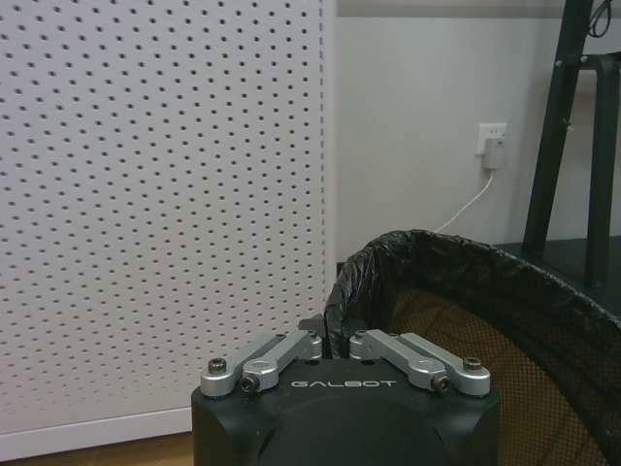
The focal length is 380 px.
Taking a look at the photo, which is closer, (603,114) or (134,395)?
(134,395)

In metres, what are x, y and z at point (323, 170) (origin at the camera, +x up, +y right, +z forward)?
(0.083, 0.012, 0.470)

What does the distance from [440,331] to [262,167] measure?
0.271 m

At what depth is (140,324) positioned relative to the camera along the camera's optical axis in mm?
482

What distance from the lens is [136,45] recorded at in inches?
15.11

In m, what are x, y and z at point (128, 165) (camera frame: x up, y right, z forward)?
(0.080, -0.205, 0.419)

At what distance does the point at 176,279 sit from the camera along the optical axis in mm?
472

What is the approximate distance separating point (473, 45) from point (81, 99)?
3.073ft

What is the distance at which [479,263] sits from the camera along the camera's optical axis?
10.91 inches

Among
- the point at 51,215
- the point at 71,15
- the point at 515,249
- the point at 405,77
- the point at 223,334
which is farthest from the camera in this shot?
the point at 515,249

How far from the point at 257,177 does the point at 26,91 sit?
0.246m

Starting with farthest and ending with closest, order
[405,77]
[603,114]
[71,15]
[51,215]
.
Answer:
[405,77], [603,114], [51,215], [71,15]

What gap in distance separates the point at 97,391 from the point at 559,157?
3.622 feet

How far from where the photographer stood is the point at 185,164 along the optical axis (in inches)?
16.94

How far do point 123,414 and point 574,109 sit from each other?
1298mm

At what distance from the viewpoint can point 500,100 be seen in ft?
3.373

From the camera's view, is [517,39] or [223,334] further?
[517,39]

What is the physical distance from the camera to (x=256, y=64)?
0.411m

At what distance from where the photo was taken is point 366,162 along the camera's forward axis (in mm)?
1022

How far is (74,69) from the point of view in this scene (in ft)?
1.247

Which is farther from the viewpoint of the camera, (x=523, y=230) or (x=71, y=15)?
(x=523, y=230)

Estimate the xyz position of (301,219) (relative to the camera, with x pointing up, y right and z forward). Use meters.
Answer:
(0.022, -0.016, 0.479)

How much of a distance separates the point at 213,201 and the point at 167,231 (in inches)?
2.60
